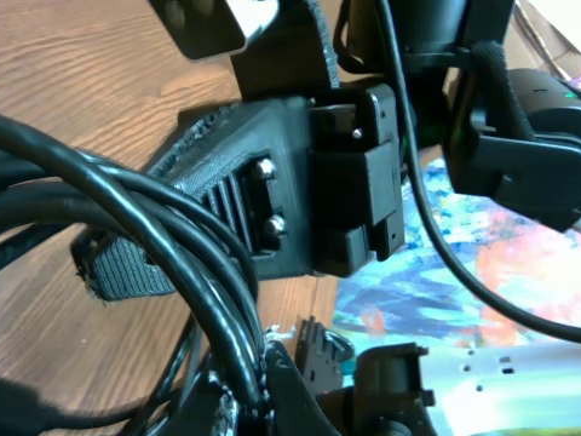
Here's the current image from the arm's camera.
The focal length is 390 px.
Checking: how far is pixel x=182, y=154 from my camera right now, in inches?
Its depth is about 5.3 in.
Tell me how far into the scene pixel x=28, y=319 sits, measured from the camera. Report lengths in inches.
Approximately 11.5 in.
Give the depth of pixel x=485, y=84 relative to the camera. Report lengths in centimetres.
Close to 18.8 cm.
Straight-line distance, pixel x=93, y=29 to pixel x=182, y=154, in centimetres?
My estimate is 52.7 cm.
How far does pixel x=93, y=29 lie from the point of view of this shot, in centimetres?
53.3 cm from the camera.
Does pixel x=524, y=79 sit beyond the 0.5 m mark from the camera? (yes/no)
No
